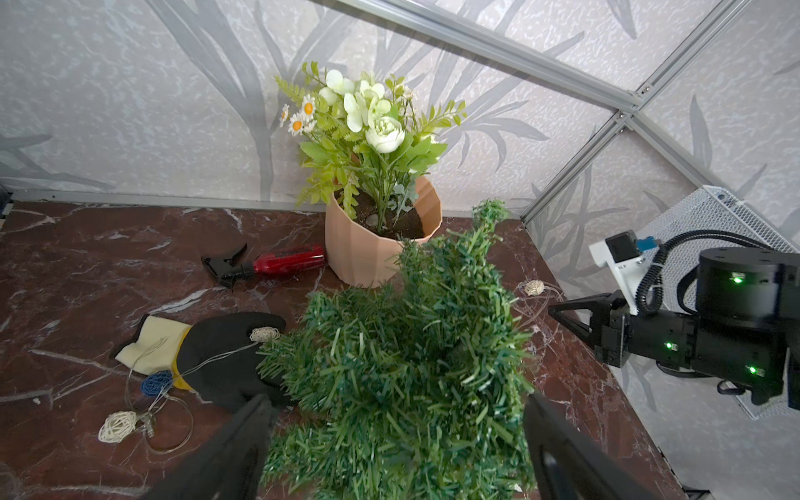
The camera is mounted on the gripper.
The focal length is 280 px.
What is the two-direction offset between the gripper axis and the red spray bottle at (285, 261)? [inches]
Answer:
Move 7.7 in to the left and 6.0 in down.
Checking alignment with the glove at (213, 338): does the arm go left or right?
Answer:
That's left.
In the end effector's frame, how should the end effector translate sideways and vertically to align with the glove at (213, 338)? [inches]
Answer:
The alignment correction needed for the glove at (213, 338) in the gripper frame is 10.4 in to the left and 7.8 in down.
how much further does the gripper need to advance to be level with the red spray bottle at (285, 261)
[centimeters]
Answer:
Still 36.6 cm.
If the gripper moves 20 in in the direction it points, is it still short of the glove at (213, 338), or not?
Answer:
nope
